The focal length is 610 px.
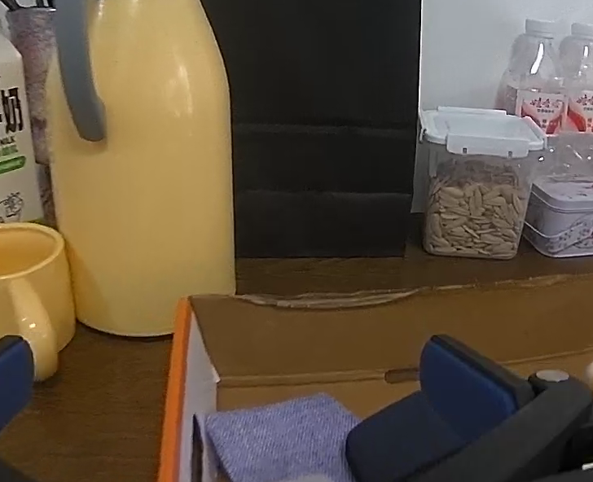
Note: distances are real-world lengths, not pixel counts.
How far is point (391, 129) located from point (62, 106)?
29.4 centimetres

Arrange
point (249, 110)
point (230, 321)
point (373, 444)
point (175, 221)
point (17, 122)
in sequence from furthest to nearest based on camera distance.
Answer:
point (249, 110)
point (17, 122)
point (175, 221)
point (230, 321)
point (373, 444)

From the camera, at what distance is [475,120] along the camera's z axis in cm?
58.9

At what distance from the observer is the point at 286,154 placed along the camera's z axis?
0.555 m

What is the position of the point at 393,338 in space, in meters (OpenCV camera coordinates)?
(0.065, 0.066, 0.404)

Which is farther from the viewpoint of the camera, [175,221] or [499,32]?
[499,32]

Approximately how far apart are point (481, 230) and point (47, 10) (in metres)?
0.450

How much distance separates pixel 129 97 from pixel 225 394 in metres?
0.205

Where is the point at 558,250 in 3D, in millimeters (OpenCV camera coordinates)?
(270, 13, 588)

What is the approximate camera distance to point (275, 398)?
1.280 feet

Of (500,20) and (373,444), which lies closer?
(373,444)

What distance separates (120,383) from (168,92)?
201 millimetres

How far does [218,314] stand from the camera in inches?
14.93

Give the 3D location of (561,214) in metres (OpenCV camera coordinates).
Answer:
(0.269, -0.022, 0.576)

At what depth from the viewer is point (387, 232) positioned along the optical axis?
58.6cm

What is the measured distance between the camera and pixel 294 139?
0.551 m

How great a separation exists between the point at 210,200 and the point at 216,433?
0.613 feet

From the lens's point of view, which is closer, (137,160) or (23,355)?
(23,355)

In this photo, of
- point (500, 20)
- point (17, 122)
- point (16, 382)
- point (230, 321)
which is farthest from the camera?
point (500, 20)

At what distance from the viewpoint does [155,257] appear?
1.405 feet

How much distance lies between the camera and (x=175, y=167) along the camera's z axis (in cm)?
41.2

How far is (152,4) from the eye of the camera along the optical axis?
37.7cm

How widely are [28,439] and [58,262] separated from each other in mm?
131
